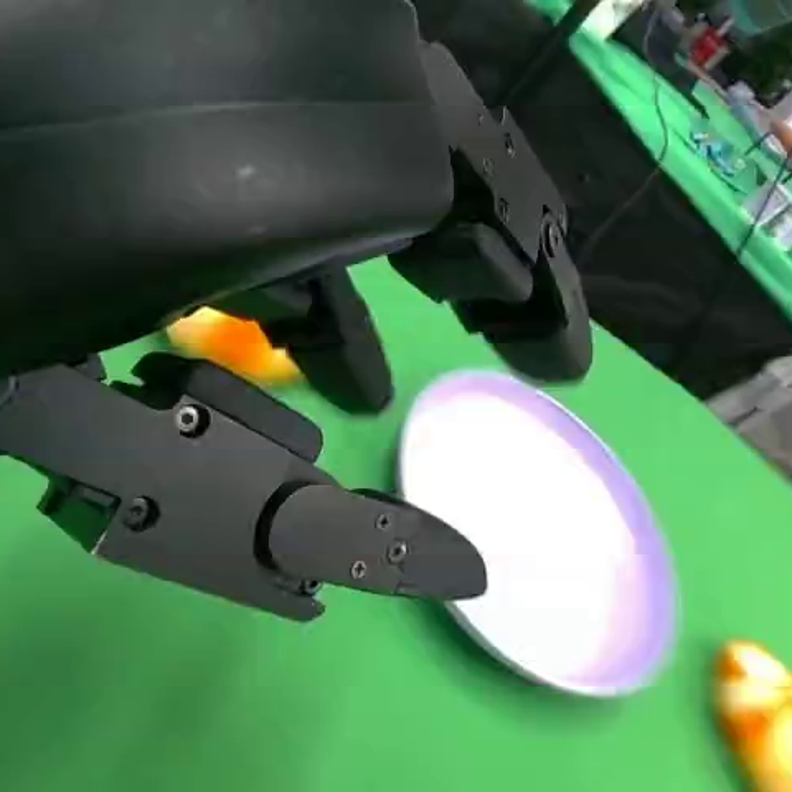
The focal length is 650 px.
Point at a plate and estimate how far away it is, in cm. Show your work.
Location: (540, 553)
Endpoints: (475, 372), (604, 697)
Size in the image = sqrt((604 - 475)**2 + (697 - 372)**2) = 350 px
True size ~ 19.1 cm
Depth = focal length * true size / size in the image = 650 * 19.1 / 350 = 35.5 cm
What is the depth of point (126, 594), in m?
0.23
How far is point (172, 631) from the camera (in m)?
0.23
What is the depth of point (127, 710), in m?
0.21
